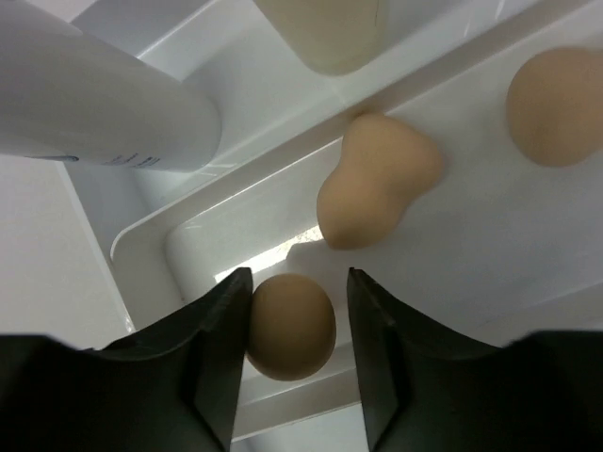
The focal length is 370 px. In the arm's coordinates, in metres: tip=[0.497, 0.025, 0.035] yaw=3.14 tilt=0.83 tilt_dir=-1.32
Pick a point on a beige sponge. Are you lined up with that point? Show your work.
Beige sponge: pixel (289, 326)
Going straight down, the gripper lands at: (298, 276)
Error right in the image ≈ 0.004 m
Error up in the image ≈ -0.012 m
Image right, in the arm's axes = (cos(yaw), sin(yaw)) = (cos(3.14), sin(3.14)) = (-1.000, 0.002)
Image up, in the arm's axes = (-sin(yaw), cos(yaw)) = (-0.002, -1.000)
Move = error right × image right + error up × image up = 0.004 × (-1.000, 0.002) + (-0.012) × (-0.002, -1.000) = (-0.004, 0.012) m
Target = tip + move = (0.497, 0.025) + (-0.004, 0.012) = (0.493, 0.037) m
Length of the move = √((-0.004)² + 0.012²) = 0.013 m
Lined up (within 0.02 m)? 0.013 < 0.02, so yes
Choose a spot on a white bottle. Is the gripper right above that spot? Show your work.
White bottle: pixel (105, 104)
Going straight down, the gripper lands at: (298, 276)
Error right in the image ≈ -0.048 m
Error up in the image ≈ 0.060 m
Image right, in the arm's axes = (cos(yaw), sin(yaw)) = (cos(3.14), sin(3.14)) = (-1.000, 0.002)
Image up, in the arm's axes = (-sin(yaw), cos(yaw)) = (-0.002, -1.000)
Move = error right × image right + error up × image up = -0.048 × (-1.000, 0.002) + 0.060 × (-0.002, -1.000) = (0.048, -0.060) m
Target = tip + move = (0.497, 0.025) + (0.048, -0.060) = (0.545, -0.035) m
Length of the move = √(0.048² + (-0.060)²) = 0.077 m
Lined up (within 0.02 m)? 0.077 ≥ 0.02, so no
